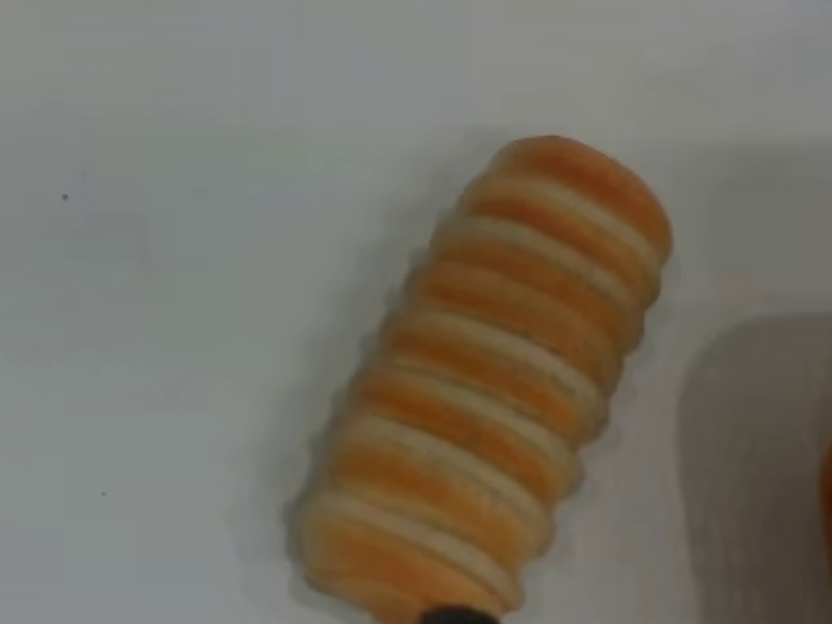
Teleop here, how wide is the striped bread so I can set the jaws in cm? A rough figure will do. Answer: The width across the striped bread works out to 5 centimetres.
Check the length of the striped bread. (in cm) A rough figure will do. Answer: Measured along its longest side, the striped bread is about 12 centimetres.
